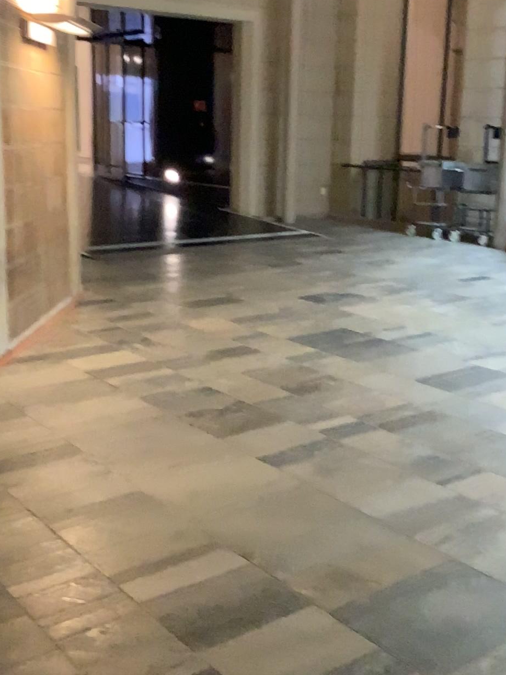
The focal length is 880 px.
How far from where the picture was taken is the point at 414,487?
3.73 m

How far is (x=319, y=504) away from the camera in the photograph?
140 inches

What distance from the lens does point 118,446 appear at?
4.12m

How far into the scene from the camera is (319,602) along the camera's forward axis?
2.84 meters

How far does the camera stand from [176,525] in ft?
11.0

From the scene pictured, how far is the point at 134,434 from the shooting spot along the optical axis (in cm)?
428

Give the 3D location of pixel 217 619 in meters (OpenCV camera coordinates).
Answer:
(-0.11, 0.86, 2.73)

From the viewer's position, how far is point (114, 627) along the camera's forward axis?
8.77 ft

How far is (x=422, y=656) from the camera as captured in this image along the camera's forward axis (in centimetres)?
257

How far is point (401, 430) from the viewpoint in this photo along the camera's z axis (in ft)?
14.4
